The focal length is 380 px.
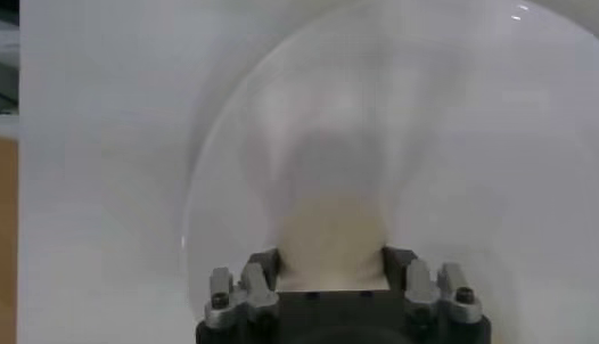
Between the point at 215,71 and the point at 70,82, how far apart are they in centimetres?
9.9

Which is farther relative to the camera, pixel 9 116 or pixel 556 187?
pixel 9 116

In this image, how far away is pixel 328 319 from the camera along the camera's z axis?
148 mm

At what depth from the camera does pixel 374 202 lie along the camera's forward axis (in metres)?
0.245

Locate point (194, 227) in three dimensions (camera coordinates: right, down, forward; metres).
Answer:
(-0.064, 0.034, 0.233)

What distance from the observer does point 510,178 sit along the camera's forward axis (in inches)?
9.45

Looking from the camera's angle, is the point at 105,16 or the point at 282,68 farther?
the point at 105,16

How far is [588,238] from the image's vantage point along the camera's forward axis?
0.234 meters

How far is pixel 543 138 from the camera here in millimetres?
237

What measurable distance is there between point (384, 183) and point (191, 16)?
17.1 cm

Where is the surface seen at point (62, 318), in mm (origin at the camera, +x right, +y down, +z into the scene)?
(-158, 98, 258)

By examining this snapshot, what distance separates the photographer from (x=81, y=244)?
258 millimetres

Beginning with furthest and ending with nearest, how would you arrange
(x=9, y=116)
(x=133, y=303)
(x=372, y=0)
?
1. (x=9, y=116)
2. (x=133, y=303)
3. (x=372, y=0)

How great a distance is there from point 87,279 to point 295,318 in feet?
0.581

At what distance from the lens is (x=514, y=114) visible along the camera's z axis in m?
0.238

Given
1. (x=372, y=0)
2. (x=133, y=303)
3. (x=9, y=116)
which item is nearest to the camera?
(x=372, y=0)

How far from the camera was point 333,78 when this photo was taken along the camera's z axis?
23.7 cm

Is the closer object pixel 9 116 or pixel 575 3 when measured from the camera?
pixel 575 3

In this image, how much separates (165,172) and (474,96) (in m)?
0.211

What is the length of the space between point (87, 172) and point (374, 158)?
192 millimetres

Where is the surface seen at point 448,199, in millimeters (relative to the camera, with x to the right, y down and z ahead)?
(99, 19, 243)

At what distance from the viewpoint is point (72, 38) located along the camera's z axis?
0.262m

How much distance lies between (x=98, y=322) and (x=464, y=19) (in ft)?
1.015
